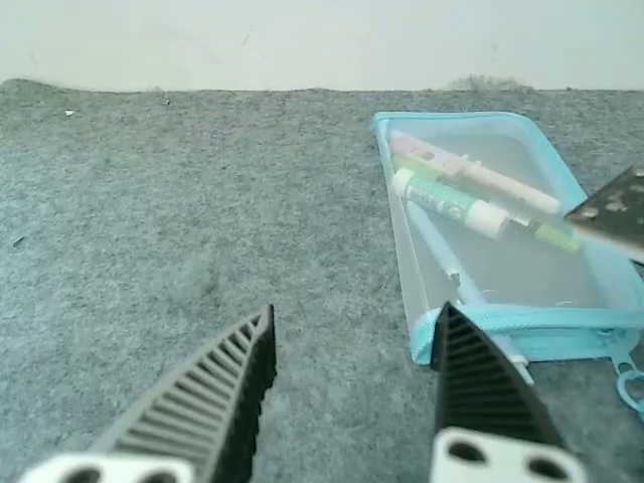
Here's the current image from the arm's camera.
Q1. Find the depth of the green glue stick seen at <481, 216>. Reply in plain English.
A1. From the lens, the green glue stick seen at <481, 216> is about 0.284 m away.

